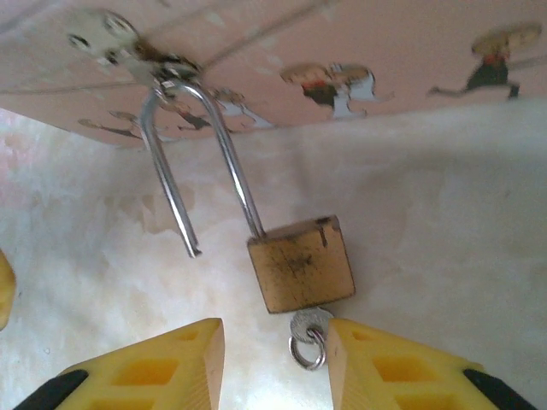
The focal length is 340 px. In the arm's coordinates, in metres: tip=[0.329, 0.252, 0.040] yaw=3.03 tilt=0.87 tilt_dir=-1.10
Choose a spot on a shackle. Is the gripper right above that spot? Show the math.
Shackle: pixel (231, 162)
Going straight down, the gripper lands at: (321, 325)
Error right in the picture ~ -0.011 m
Error up in the picture ~ 0.051 m
Picture right, in the arm's axes = (cos(yaw), sin(yaw)) = (cos(3.03), sin(3.03)) = (-0.994, 0.111)
Picture up, in the arm's axes = (-sin(yaw), cos(yaw)) = (-0.111, -0.994)
Move = error right * picture right + error up * picture up = -0.011 * (-0.994, 0.111) + 0.051 * (-0.111, -0.994) = (0.005, -0.052) m
Goal = tip + move = (0.329, 0.252) + (0.005, -0.052) = (0.334, 0.200) m
Length of the move = sqrt(0.005**2 + (-0.052)**2) = 0.052 m
Lined up (within 0.02 m)? 0.052 >= 0.02, so no
